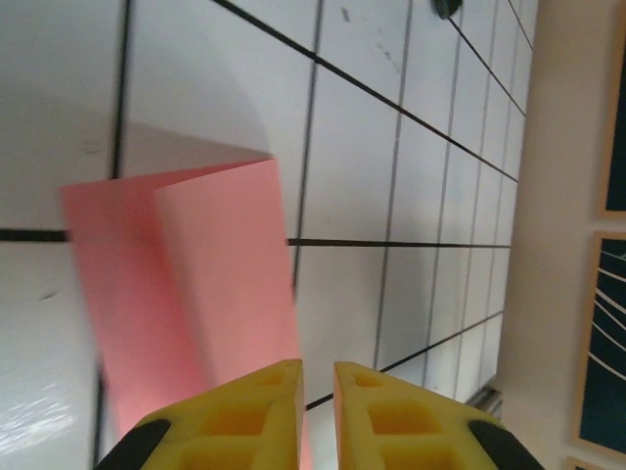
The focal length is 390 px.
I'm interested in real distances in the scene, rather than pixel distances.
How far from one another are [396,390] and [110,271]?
103 millimetres

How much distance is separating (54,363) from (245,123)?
0.392ft

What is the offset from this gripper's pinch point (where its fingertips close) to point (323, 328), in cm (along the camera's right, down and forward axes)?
(0.6, 2.2, 14.4)

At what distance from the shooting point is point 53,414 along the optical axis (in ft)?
0.416

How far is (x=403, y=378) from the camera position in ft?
1.102

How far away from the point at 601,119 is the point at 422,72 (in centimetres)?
44.4

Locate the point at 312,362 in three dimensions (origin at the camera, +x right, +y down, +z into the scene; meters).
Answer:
(0.001, 0.076, 0.233)

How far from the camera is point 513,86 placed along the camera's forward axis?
1.697ft

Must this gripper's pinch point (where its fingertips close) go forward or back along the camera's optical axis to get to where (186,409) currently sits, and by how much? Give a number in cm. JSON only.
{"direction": "back", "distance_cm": 2.6}

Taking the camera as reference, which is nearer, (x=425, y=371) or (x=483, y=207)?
(x=425, y=371)

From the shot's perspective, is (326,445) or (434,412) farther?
(326,445)

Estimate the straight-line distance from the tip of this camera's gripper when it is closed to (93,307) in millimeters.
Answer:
87

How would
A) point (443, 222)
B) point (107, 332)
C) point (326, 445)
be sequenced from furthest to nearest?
point (443, 222), point (326, 445), point (107, 332)

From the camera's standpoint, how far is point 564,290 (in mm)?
597

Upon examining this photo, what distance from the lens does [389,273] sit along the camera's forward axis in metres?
0.298

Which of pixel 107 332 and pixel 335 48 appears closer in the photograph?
pixel 107 332

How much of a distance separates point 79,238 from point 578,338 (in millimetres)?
684

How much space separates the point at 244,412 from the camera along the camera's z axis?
0.237 feet

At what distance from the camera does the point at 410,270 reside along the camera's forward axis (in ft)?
1.068

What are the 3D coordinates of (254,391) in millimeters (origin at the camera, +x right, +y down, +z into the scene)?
(-11, 29, 74)

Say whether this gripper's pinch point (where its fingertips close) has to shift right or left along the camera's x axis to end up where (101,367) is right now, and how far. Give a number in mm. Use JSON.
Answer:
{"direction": "left", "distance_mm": 77}

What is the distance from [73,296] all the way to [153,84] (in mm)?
80

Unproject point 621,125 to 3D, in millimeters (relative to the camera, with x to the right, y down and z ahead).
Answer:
(456, -164, 563)

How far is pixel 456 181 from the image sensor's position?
1.272ft

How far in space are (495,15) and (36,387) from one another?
1.715 feet

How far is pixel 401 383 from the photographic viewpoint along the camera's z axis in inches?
3.02

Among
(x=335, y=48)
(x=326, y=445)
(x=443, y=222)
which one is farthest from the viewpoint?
(x=443, y=222)
